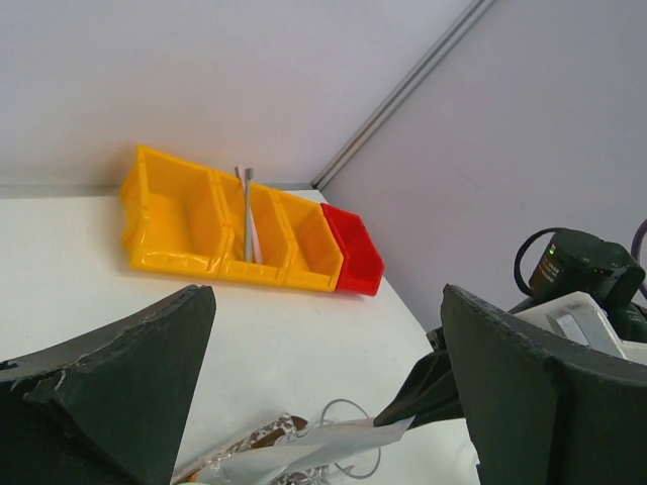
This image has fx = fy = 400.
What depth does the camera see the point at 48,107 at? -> 44 centimetres
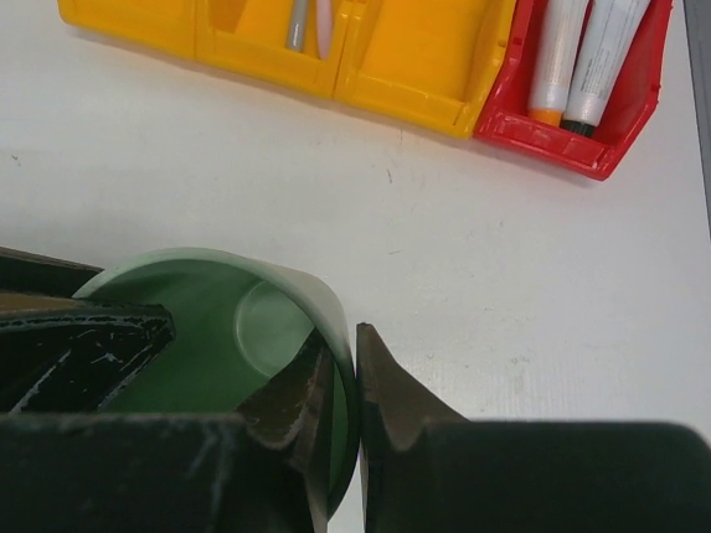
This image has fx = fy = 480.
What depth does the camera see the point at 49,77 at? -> 42 centimetres
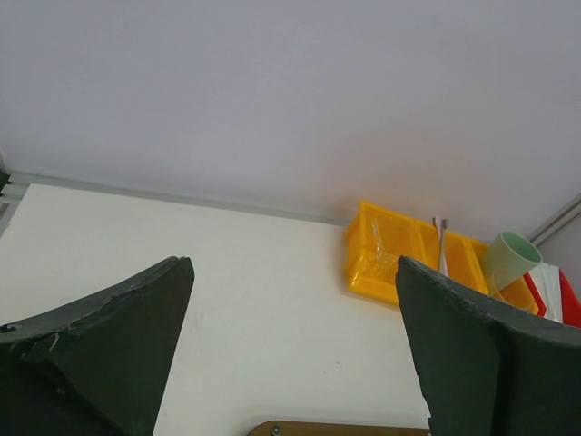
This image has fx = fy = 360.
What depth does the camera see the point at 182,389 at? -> 44 centimetres
